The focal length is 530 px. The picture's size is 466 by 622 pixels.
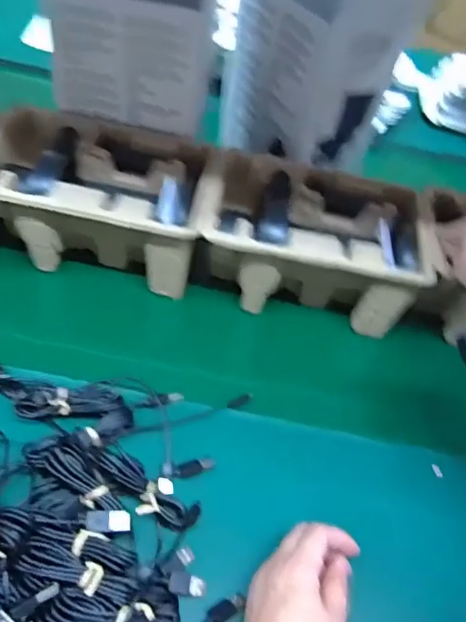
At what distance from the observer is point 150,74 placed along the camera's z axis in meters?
0.557

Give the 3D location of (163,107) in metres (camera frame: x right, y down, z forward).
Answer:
(-0.074, -0.215, 0.582)

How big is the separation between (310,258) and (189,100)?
0.215 meters

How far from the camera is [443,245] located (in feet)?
1.727

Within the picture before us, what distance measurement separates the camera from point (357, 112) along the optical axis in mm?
624

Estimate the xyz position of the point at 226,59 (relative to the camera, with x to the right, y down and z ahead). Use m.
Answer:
(-0.008, -0.306, 0.673)

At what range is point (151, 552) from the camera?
0.407m

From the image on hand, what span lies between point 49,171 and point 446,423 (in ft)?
1.549

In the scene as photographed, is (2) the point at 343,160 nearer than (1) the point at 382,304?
No

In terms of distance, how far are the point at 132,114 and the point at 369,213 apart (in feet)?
0.916

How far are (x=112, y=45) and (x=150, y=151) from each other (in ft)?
0.342

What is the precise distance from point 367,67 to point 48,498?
1.729 ft

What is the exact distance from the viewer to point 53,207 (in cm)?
49.7

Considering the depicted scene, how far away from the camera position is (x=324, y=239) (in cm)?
51.9

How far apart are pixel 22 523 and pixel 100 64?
44.3 cm

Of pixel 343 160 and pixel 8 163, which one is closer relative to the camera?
pixel 8 163

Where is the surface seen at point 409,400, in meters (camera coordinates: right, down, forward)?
(0.189, 0.098, 0.565)

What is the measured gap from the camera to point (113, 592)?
13.52 inches

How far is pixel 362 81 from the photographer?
23.13 inches

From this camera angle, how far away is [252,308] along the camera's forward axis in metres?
0.576
